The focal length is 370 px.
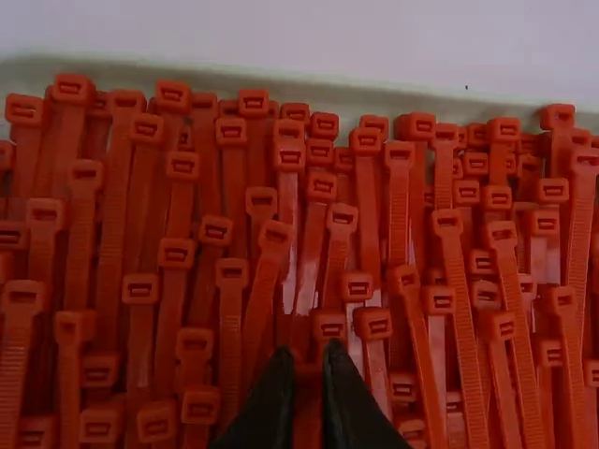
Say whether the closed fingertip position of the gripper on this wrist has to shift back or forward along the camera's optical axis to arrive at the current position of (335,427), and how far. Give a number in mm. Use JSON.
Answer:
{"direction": "back", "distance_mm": 30}

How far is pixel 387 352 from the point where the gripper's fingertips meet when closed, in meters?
0.026

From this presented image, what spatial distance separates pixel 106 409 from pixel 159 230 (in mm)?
47

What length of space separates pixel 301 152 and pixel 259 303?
45mm

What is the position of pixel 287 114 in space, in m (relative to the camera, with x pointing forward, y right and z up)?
(0.117, -0.006, 0.036)

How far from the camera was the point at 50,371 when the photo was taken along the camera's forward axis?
0.303 feet

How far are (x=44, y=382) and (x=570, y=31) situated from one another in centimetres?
22.3

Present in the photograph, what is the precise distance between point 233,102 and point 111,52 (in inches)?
1.59

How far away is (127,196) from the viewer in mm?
102

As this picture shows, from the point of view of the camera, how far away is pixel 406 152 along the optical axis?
0.116 meters

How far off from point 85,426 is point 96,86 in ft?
0.305

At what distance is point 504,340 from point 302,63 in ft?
0.367

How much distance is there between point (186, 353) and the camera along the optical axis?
0.318 feet

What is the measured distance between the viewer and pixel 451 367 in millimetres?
109

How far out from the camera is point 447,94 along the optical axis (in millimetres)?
125

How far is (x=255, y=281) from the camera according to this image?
10.3cm

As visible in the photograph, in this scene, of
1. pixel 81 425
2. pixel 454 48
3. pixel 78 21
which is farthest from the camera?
pixel 454 48

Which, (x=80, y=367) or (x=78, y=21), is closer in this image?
(x=80, y=367)

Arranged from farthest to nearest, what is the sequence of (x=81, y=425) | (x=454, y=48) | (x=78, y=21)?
1. (x=454, y=48)
2. (x=78, y=21)
3. (x=81, y=425)

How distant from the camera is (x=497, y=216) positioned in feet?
0.389

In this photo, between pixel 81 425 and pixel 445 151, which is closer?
pixel 81 425

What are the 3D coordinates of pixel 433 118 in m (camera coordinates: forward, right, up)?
(0.119, 0.041, 0.036)

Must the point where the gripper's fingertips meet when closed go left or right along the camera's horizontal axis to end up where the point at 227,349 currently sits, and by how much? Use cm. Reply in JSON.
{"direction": "left", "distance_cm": 2.2}

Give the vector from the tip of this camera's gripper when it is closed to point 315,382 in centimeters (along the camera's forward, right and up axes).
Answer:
(0.6, 0.2, -0.8)

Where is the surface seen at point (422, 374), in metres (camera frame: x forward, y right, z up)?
(0.104, 0.033, -0.042)

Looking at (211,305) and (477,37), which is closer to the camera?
(211,305)

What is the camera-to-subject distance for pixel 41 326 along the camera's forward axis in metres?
0.092
